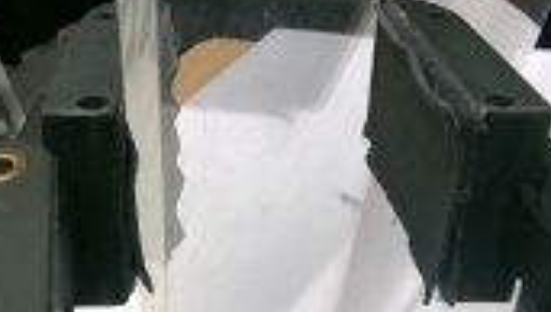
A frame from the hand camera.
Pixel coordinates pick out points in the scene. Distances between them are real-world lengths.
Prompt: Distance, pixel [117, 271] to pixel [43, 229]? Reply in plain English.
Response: The segment joining pixel [117, 271] and pixel [43, 229] has a length of 23 mm.

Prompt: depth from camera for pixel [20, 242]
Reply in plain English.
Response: Pixel [20, 242] appears at a camera distance of 65 mm.

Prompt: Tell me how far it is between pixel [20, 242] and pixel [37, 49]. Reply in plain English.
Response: The distance from pixel [20, 242] to pixel [37, 49] is 2738 mm.

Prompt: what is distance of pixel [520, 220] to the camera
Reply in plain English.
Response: In this image, the depth of pixel [520, 220] is roughly 81 mm.

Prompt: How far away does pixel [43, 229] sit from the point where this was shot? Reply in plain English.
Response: Pixel [43, 229] lies at roughly 66 mm from the camera.

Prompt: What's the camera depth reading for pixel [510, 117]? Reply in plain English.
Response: Pixel [510, 117] has a depth from the camera of 77 mm.

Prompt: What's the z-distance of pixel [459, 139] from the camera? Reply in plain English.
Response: The distance from the camera to pixel [459, 139] is 81 mm.

